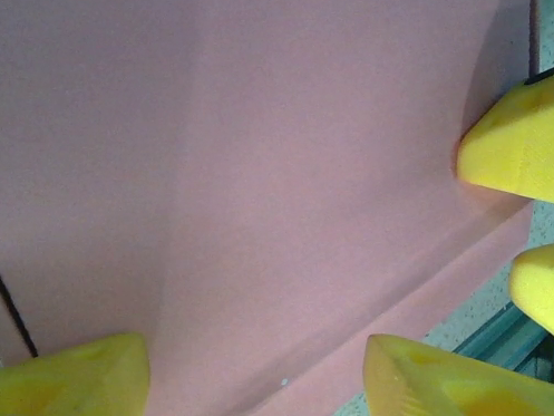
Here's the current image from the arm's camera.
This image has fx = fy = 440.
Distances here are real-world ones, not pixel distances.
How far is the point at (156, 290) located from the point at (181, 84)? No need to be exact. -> 4 centimeters
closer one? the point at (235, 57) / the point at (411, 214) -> The point at (235, 57)
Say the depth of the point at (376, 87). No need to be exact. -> 12 centimeters
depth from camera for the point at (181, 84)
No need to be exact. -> 8 centimeters
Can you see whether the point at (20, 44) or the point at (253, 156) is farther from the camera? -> The point at (253, 156)
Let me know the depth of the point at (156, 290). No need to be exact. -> 9 centimeters
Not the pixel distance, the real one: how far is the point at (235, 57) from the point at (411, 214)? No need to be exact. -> 8 centimeters
